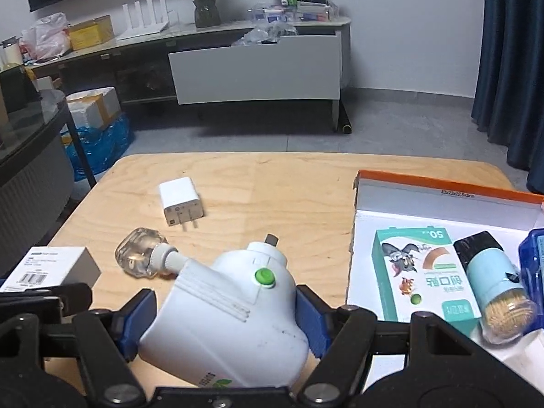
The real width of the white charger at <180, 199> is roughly 4 cm.
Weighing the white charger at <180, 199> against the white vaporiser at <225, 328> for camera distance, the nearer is the white vaporiser.
